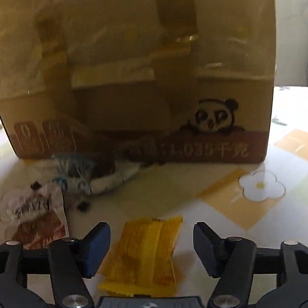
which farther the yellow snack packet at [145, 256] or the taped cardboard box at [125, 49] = the taped cardboard box
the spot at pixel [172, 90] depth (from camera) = 192 mm
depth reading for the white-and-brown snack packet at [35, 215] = 203 mm
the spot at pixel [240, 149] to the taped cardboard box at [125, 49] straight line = 128 mm
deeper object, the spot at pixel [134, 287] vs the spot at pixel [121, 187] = the spot at pixel [121, 187]
